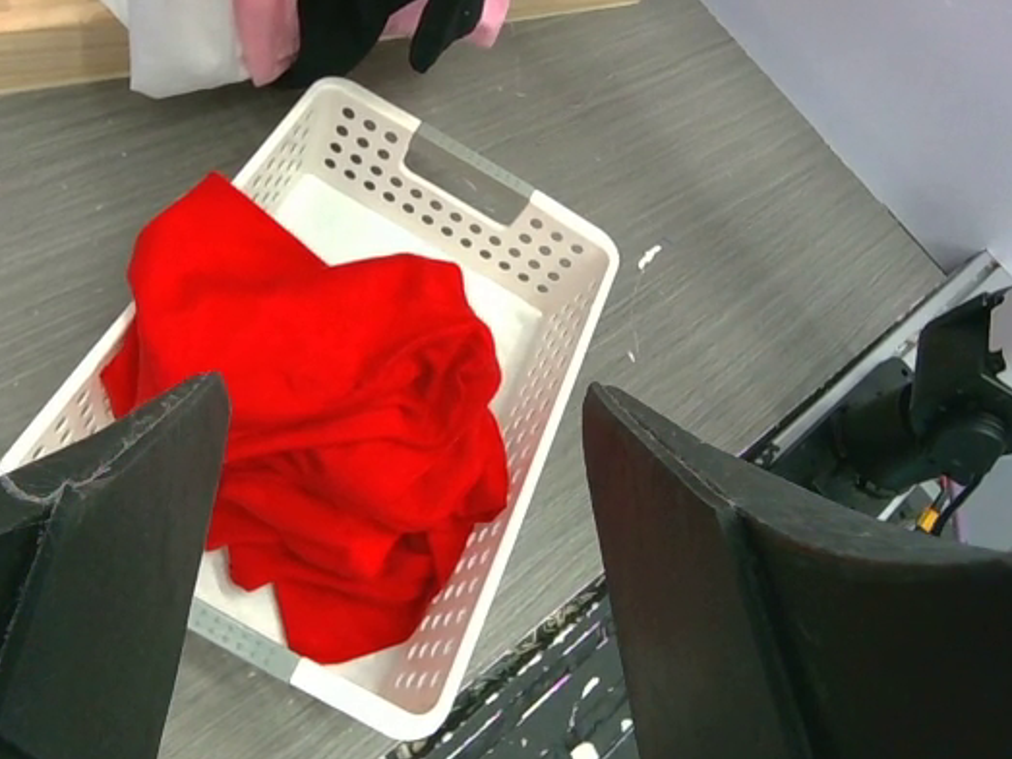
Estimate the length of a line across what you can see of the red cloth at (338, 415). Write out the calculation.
True span: about 22.2 cm
Opposite edges: (175, 203), (454, 565)
Span in the image = sqrt((454 - 175)^2 + (565 - 203)^2) = 457 px
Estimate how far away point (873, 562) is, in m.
0.06
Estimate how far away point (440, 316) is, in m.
0.34
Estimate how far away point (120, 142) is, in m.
0.48
